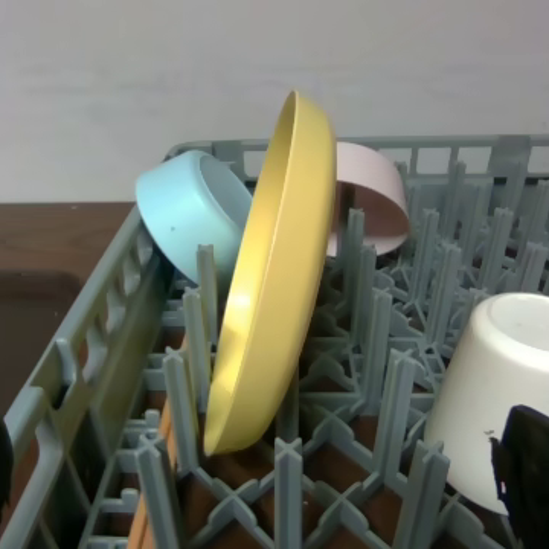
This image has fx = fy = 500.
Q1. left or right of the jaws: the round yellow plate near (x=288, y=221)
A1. right

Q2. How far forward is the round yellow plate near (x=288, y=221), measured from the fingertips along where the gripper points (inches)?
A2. about 3.7 in

